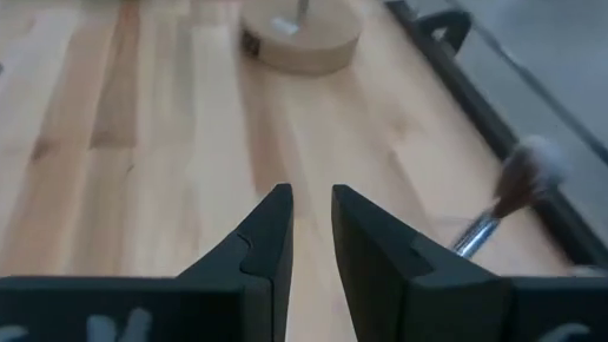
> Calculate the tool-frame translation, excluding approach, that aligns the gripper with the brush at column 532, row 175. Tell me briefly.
You'd move 10.7 centimeters to the right and 2.4 centimeters down.
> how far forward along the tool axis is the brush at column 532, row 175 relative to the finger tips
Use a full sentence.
The forward distance from the fingertips along the tool axis to the brush at column 532, row 175 is 6.0 centimeters.
